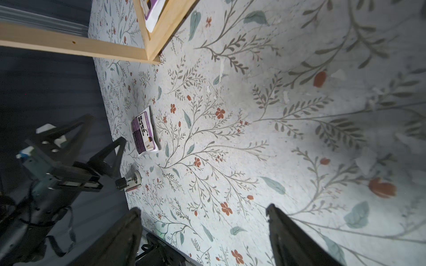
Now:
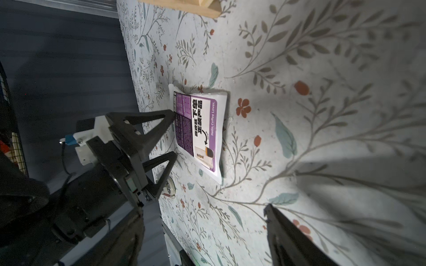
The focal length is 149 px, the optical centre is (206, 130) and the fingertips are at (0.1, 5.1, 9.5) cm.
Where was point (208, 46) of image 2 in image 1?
[156, 77]
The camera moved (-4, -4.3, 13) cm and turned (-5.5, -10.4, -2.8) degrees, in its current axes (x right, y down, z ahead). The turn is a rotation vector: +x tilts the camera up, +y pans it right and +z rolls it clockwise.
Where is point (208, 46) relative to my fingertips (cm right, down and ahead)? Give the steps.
In image 1: (156, 77)
Lens distortion: small
Without the rotation = (156, 77) rotated by (5.5, 10.4, 2.8) degrees = (186, 61)
Parallax in x = 186 − 208 = -22 px
Pixels from centre = 186 − 206 = -20 px
Depth = (focal length × move right − pixels from centre × move ahead) / parallax = (149 × (-4) − (-20) × 13) / (-22) = (-596 − (-260)) / (-22) = -336 / (-22) = 15.3 cm
Right of the camera ≈ 0.2 cm
Down from the camera ≈ -8.0 cm
Offset = (right, down, depth) − fingertips = (0.2, -8.0, 15.3) − (0.1, 5.1, 9.5) = (0.1, -13.1, 5.8) cm
Between the fingers? no
